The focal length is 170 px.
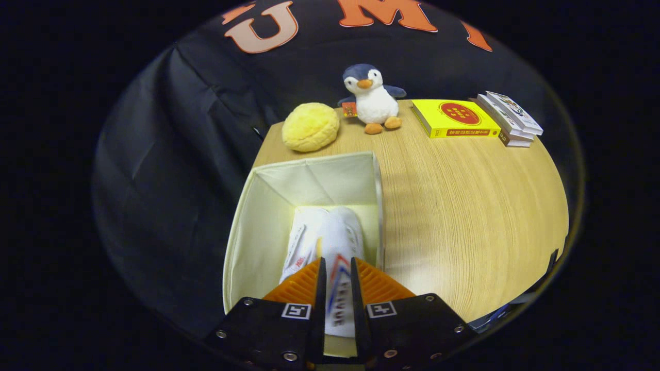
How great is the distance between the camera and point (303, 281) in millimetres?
103

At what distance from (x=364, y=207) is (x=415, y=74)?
584mm

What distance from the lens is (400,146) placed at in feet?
1.284

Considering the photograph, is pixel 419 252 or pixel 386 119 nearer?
pixel 419 252

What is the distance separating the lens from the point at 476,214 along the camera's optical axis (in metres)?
0.256

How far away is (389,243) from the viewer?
288 mm

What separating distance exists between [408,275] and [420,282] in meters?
0.029

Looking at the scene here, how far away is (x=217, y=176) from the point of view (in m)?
0.766

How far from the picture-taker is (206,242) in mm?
601

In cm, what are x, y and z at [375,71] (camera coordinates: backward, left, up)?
(-30.2, -9.6, 33.8)

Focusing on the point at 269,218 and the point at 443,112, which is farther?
the point at 443,112

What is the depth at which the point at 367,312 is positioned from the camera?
0.206 feet

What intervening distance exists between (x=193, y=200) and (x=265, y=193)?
0.629m

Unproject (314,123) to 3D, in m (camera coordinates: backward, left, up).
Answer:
(-0.382, 0.051, 0.191)

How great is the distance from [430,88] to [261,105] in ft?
2.609

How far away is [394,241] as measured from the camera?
28.7cm

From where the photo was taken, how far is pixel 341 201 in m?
0.321

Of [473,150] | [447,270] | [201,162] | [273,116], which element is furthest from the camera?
[273,116]

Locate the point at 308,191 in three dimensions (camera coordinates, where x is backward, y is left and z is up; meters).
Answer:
(-0.295, 0.048, 0.001)

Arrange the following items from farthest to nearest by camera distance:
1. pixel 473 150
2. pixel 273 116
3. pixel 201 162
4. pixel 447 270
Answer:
pixel 273 116 > pixel 201 162 > pixel 473 150 > pixel 447 270

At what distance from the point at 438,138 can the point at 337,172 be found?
32.5 centimetres

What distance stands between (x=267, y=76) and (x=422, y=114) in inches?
25.40
